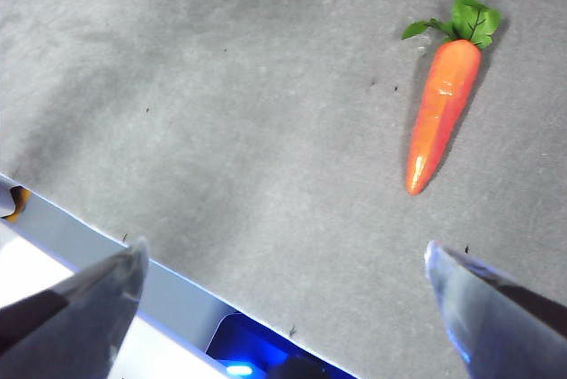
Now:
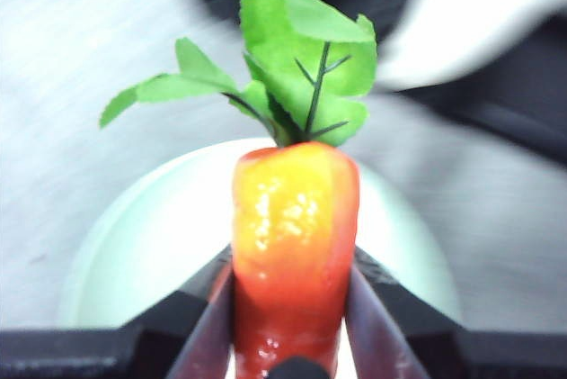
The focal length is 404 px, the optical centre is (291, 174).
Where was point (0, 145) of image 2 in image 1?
[109, 66]
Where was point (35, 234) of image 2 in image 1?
[143, 99]
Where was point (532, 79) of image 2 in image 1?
out of view
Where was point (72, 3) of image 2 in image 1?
out of view
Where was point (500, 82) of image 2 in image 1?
out of view
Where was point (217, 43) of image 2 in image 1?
out of view
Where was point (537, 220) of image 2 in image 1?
[399, 7]
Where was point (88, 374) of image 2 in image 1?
on the gripper
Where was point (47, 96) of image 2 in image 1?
[127, 34]
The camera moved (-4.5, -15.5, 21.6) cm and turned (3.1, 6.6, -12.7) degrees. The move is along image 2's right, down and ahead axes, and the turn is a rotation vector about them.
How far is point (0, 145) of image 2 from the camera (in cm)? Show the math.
Match in image 1: (109, 66)
Lens distortion: small
Corrected for the turn = (109, 66) rotated by (-3.1, -6.6, 12.7) degrees = (81, 40)
Shift in y = 40 - 145 = -105 px
Pixels from centre = 40 - 174 = -134 px
Depth = (focal length * move down - pixels from centre * move ahead) / shift = (404 * (-15.5) - (-134) * 21.6) / (-105) = (-6262 - (-2894.4)) / (-105) = -3367.6 / (-105) = 32.1 cm
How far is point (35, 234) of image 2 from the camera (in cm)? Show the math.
Match in image 1: (143, 99)
Lens distortion: small
Corrected for the turn = (143, 99) rotated by (-3.1, -6.6, 12.7) degrees = (109, 81)
Shift in y = 81 - 234 = -153 px
Pixels from centre = 81 - 174 = -93 px
Depth = (focal length * move down - pixels from centre * move ahead) / shift = (404 * (-15.5) - (-93) * 21.6) / (-153) = (-6262 - (-2008.8)) / (-153) = -4253.2 / (-153) = 27.8 cm
